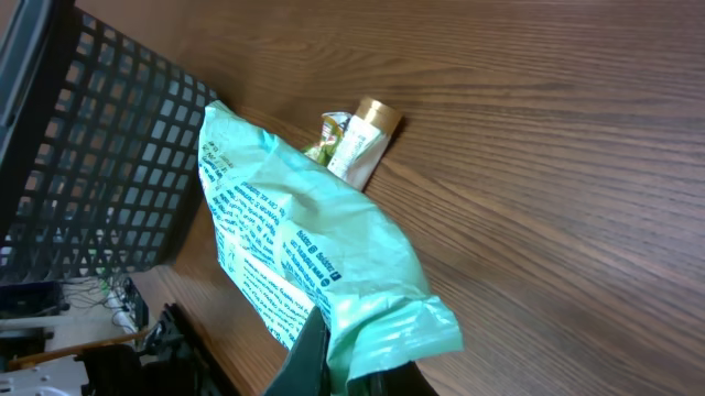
What's the distance from my viewpoint to the point at x=537, y=92 (centimeters)? Format: JSON Answer: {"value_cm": 32.9}
Find the depth of the point at x=669, y=344. Measure in centimeters. Format: JSON Answer: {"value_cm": 24.2}
Range to the point at x=147, y=21 (centimeters)? Format: JSON Answer: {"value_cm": 101.1}
please estimate depth for the point at x=214, y=360
Measure in centimeters. Format: JSON Answer: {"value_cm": 52.5}
Work out how far the point at x=64, y=135 is from the camera's viewpoint. Measure in centimeters. Format: JSON Answer: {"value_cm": 43.5}
How far away does the point at x=472, y=184 sit from the point where this was shot (centimeters)? Format: JSON Answer: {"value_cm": 34.7}
